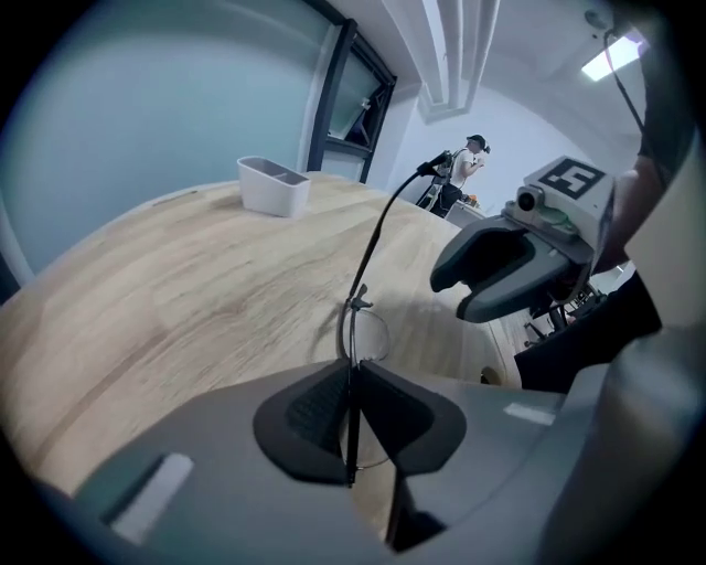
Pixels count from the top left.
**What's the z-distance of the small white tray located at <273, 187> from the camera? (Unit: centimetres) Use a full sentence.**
The estimated depth of the small white tray located at <273, 187> from the camera is 24.8 cm.

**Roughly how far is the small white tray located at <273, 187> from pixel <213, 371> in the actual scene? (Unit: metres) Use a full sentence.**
In the real scene, the small white tray located at <273, 187> and pixel <213, 371> are separated by 0.277 m, point to point.

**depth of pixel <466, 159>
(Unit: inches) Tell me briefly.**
The camera sees pixel <466, 159> at a depth of 56.5 in.

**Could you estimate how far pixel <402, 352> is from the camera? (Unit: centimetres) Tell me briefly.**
Measured from the camera, pixel <402, 352> is 14.8 cm away.

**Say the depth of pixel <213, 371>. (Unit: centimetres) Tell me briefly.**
Along the camera's viewing axis, pixel <213, 371> is 9.3 cm out.

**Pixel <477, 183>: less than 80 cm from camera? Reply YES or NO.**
NO

